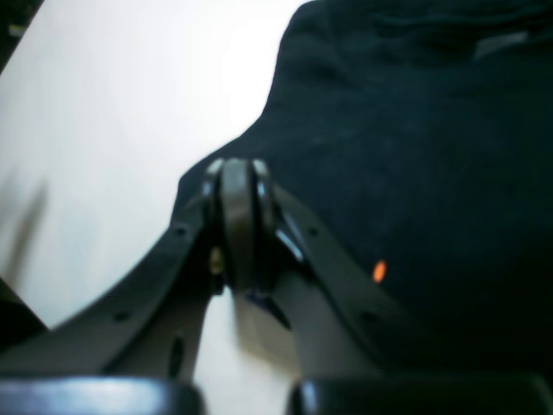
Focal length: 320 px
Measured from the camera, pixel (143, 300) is 6.0 cm away.
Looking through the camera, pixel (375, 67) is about 20.8 cm away.
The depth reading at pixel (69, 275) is 26.8 cm.
